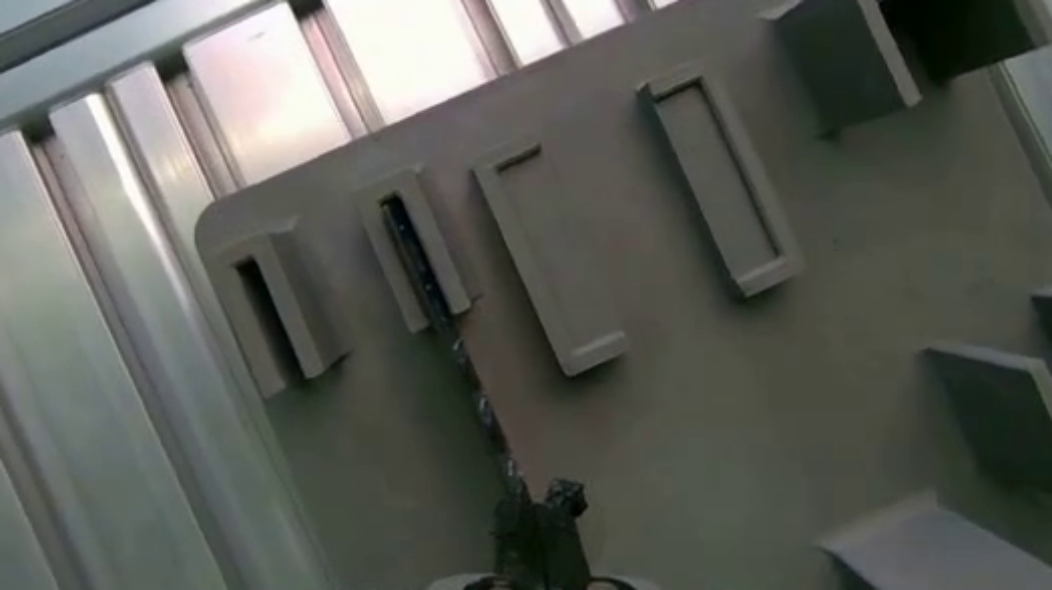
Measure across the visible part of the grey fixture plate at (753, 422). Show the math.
Physical size ≈ 20.6 cm
Edges: (314, 520), (1047, 207)
Apparent size = √((1047 - 314)² + (520 - 207)²) = 797 px
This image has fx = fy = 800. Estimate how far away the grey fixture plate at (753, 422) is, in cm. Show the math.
Distance from the camera = focal length · physical size / apparent size = 800 · 20.6 / 797 = 20.7 cm
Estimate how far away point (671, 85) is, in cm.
19.5
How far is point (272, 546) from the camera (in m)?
0.205
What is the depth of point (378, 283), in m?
0.203
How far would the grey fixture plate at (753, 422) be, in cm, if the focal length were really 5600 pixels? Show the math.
Distance from the camera = focal length · physical size / apparent size = 5600 · 20.6 / 797 = 144.7 cm
